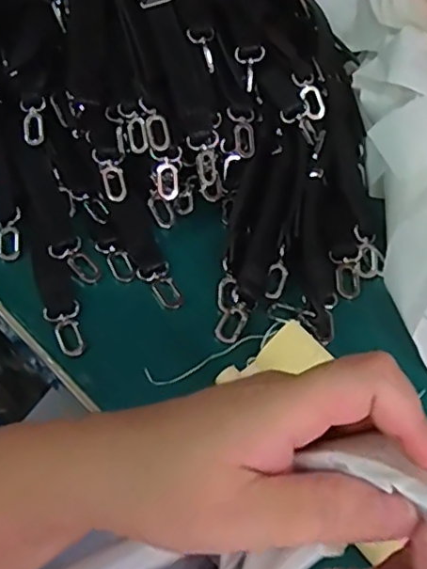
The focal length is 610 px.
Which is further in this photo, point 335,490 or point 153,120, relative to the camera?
point 153,120

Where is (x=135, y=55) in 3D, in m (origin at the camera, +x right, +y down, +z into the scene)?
(-0.061, -0.180, 0.453)

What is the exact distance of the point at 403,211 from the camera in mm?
465

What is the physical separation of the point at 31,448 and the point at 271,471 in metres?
0.104

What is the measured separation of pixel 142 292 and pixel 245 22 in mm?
249

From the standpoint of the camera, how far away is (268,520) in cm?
21.0

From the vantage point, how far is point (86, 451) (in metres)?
0.245

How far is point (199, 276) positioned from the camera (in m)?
0.473

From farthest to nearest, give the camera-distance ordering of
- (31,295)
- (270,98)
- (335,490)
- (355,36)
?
(355,36), (270,98), (31,295), (335,490)

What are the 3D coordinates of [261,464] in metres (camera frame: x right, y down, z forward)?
(0.016, 0.060, 0.217)

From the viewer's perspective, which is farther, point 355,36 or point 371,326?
point 355,36

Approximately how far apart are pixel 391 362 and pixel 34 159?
0.386 m

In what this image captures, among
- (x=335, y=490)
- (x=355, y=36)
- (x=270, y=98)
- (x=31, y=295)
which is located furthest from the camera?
(x=355, y=36)

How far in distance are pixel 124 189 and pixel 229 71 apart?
13.5 cm

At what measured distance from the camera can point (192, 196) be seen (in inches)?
19.75

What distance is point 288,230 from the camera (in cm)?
47.8

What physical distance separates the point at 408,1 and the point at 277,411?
1.701 feet

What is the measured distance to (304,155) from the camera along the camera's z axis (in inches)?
19.82

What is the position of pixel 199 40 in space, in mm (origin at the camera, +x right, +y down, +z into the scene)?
(-11, -204, 486)

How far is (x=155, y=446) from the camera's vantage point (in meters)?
0.233

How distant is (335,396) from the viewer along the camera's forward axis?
0.211 meters

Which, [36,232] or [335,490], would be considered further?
[36,232]

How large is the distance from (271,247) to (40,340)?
187mm
